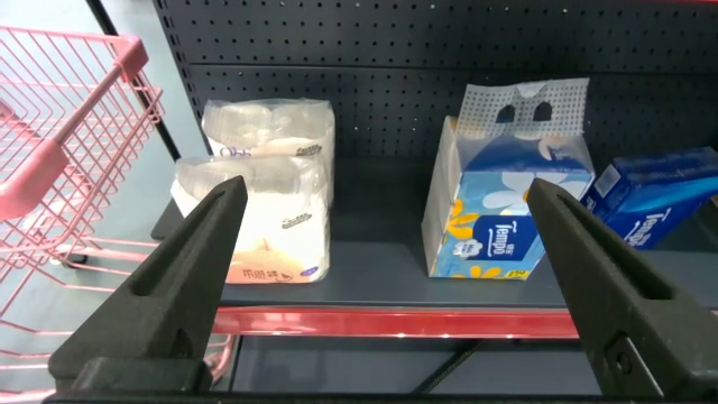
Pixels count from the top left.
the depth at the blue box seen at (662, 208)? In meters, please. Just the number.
0.453
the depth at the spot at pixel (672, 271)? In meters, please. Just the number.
0.516
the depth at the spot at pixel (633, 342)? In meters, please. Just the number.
0.077
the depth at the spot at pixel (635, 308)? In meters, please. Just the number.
0.076
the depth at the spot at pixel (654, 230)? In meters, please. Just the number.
0.494
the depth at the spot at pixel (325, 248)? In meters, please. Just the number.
0.462
